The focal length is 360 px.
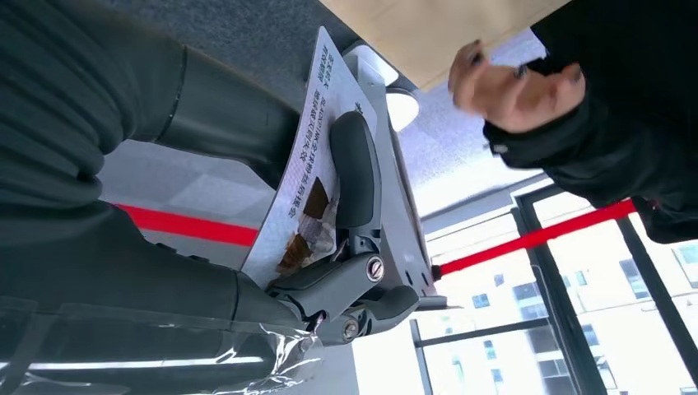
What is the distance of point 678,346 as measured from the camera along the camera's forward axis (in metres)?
2.59

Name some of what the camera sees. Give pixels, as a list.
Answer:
- white printed ID card [307,169]

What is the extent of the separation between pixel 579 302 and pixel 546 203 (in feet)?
3.21

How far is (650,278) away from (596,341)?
2.155ft

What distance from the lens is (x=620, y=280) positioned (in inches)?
114.99

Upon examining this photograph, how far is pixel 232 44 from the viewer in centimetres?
136.4

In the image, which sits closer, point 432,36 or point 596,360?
point 432,36

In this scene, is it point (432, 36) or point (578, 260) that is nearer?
point (432, 36)

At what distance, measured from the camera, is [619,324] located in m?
2.84

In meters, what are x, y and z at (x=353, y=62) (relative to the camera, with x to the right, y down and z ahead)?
(0.023, -0.579, 1.459)

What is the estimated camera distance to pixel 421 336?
13.201 ft

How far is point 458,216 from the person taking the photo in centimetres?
382.4

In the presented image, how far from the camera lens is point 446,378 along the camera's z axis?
371.2 centimetres

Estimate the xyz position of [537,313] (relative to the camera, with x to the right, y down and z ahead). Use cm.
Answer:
(180.3, 105.7, 335.5)

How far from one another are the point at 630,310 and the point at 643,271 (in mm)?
329

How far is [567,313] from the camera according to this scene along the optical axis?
10.061 ft

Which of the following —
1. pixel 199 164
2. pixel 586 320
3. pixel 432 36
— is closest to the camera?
pixel 432 36

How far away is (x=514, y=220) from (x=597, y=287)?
955 mm
